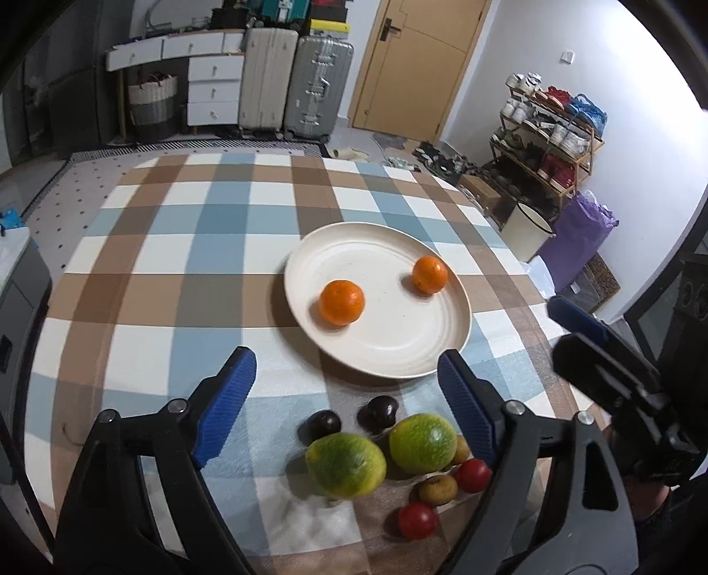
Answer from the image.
If someone wrongly assumed the big green fruit located at [348, 464] and the small orange mandarin located at [340, 298] were equally far from the camera, would they overestimate or underestimate how big the small orange mandarin located at [340, 298] is compared with the big green fruit located at [348, 464]? -> underestimate
A list sorted from nearest to farthest from the camera puts the big green fruit located at [348, 464] before the small orange mandarin located at [340, 298]. Is that order wrong or correct? -> correct
Would it be a mistake to say the white plate located at [404, 328] is bigger than the big green fruit located at [348, 464]? -> no
